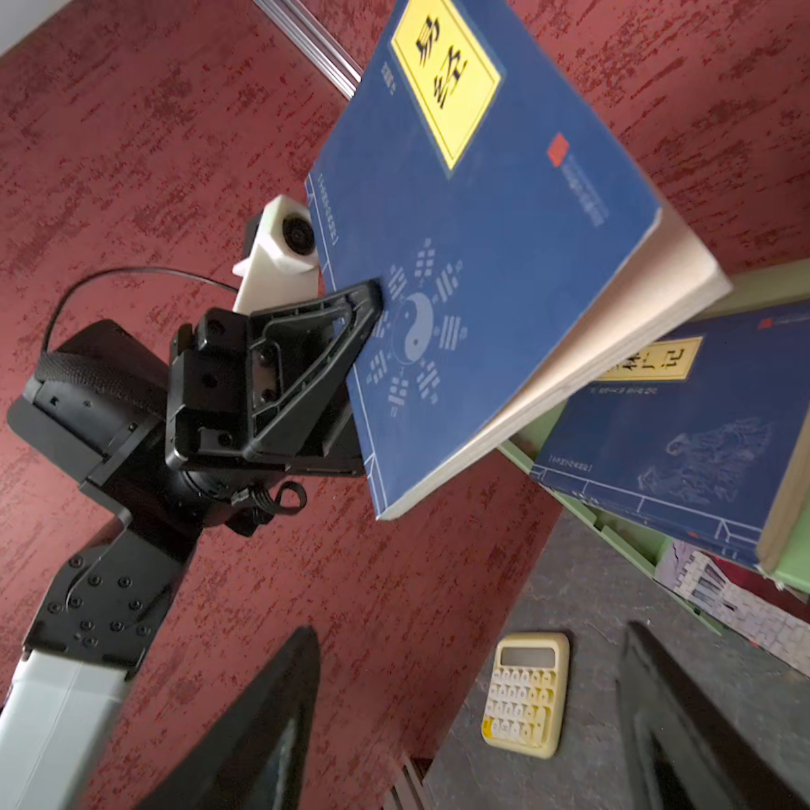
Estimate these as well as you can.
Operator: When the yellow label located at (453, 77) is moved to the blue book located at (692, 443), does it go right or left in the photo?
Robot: right
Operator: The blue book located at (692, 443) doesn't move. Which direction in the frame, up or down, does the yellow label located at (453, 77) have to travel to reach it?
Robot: down
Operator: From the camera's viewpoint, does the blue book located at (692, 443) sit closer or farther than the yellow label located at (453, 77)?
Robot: farther
